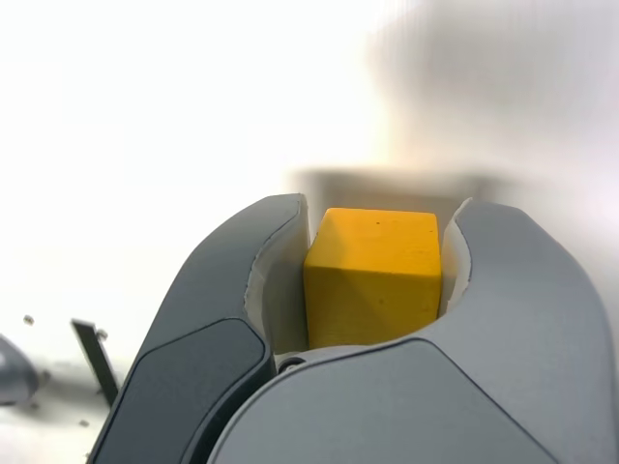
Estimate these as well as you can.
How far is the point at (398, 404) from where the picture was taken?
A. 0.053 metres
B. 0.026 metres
A.
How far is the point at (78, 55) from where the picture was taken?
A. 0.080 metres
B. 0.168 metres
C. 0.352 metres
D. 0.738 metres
B.
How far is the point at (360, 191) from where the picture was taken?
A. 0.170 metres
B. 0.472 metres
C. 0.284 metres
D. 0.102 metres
A.
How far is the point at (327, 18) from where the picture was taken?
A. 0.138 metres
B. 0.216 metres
A.
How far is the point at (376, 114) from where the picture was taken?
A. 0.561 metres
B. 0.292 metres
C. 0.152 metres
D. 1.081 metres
C.
